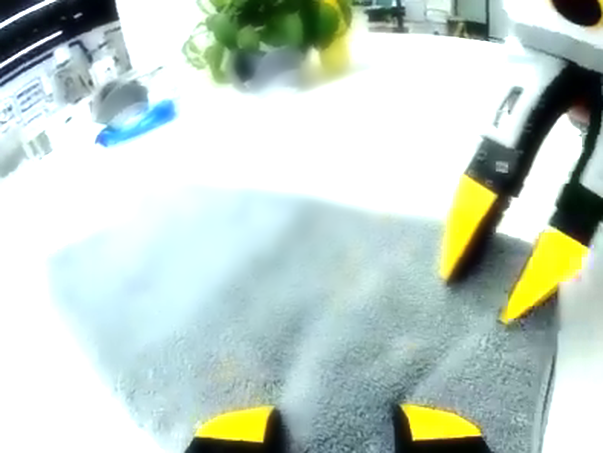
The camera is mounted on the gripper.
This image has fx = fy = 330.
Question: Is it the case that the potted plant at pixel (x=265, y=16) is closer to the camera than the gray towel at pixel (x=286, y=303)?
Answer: no

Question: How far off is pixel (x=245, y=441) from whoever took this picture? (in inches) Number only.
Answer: 3.2

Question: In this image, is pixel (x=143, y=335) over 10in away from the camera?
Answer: no

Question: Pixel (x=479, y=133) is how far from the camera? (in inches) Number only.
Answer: 5.4

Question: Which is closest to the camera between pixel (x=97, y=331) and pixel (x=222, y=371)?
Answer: pixel (x=222, y=371)

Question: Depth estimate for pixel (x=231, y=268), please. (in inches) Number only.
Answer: 7.2

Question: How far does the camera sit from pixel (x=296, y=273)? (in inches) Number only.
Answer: 6.8

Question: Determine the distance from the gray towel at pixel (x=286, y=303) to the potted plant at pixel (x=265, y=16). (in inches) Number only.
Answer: 22.5

